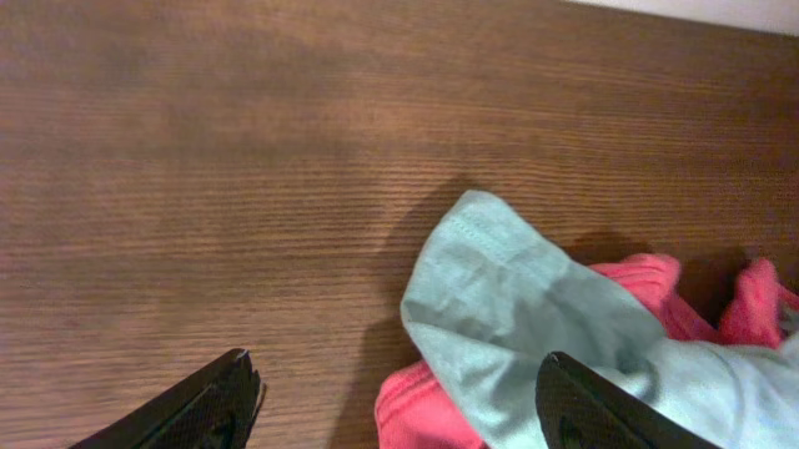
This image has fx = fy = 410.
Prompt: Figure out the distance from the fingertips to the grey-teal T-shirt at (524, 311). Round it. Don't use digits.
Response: three inches

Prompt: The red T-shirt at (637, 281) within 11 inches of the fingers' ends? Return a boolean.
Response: true

